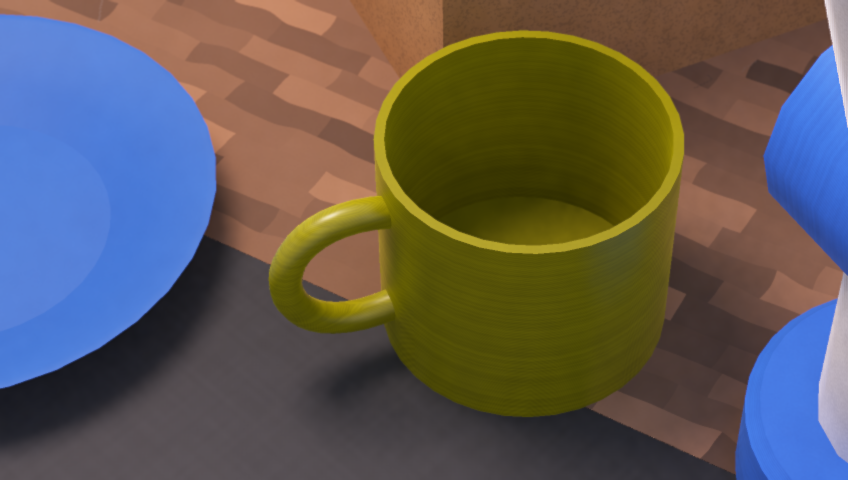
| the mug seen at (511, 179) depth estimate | 66.1cm |
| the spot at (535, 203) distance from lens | 66.6cm |
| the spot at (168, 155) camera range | 66.7cm |
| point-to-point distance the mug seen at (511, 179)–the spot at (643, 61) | 7.6cm |
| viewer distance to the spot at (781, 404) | 57.2cm |
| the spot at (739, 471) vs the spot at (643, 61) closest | the spot at (739, 471) |
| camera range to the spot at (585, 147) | 64.2cm |
